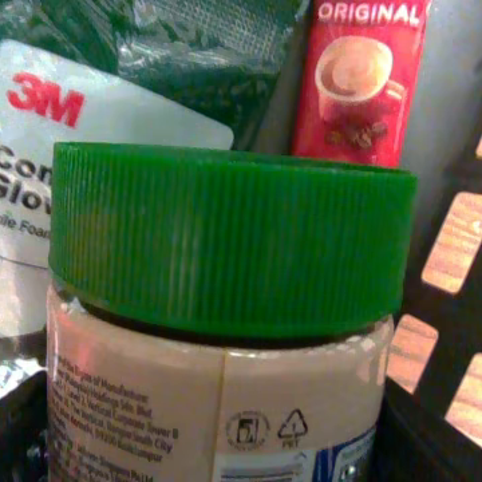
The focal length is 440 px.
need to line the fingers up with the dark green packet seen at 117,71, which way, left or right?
left
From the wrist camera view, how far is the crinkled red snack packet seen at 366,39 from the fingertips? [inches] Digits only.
3.8
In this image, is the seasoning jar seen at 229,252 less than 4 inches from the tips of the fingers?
yes
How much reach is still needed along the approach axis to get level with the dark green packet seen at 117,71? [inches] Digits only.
1.4
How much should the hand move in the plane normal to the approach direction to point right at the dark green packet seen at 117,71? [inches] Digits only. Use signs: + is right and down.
-0.7, -2.5
